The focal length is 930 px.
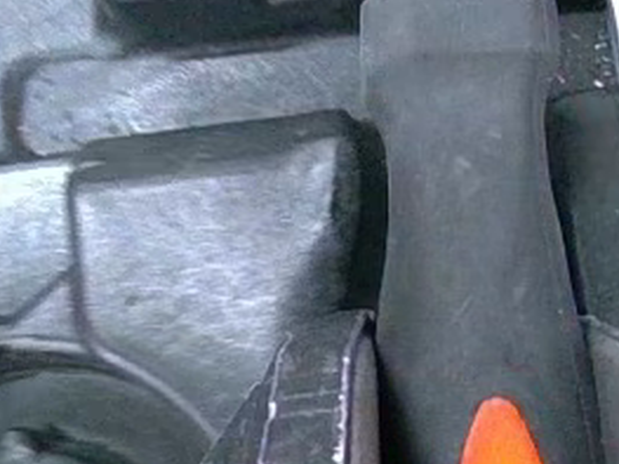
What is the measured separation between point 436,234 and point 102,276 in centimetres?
3.8

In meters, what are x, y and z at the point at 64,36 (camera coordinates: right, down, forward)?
(-0.030, -0.024, 0.124)

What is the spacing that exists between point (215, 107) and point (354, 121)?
1.8cm

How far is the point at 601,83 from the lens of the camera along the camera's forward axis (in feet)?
0.382

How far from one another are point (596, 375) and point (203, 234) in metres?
0.045

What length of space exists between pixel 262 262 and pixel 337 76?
1.14 inches

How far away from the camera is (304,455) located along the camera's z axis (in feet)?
0.226

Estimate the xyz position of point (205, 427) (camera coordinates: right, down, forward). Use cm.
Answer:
(-1.1, 2.1, 10.0)

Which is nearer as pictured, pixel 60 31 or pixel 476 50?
pixel 476 50

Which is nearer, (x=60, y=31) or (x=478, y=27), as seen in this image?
(x=478, y=27)

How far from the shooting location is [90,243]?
0.106 m

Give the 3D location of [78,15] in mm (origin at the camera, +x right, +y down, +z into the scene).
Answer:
(-29, -27, 124)

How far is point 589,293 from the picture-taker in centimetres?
10.8

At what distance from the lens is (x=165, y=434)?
0.338 ft

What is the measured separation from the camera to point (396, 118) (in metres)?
0.095

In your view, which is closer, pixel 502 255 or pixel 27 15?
pixel 502 255

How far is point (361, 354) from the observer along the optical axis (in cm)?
8.7

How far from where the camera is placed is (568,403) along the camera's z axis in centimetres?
8.4

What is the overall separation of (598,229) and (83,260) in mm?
60

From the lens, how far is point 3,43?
124mm
